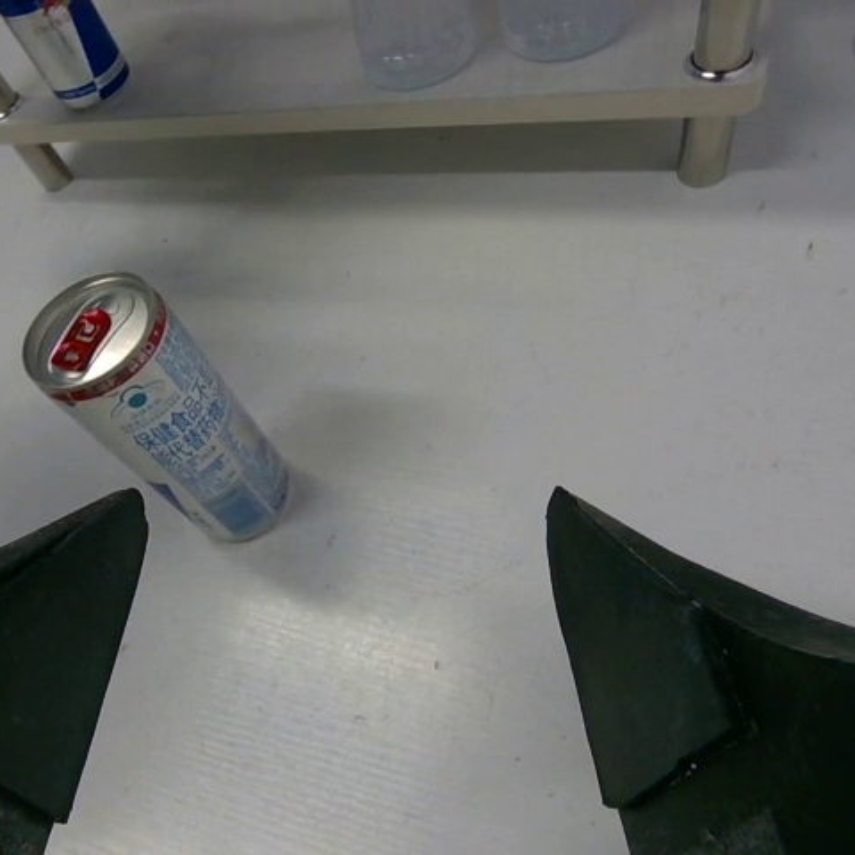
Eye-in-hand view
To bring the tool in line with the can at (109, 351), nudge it left.
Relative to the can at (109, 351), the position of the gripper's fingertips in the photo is lower.
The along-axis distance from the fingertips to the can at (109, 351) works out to 8.7 cm.
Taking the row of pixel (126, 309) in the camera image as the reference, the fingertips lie below it.
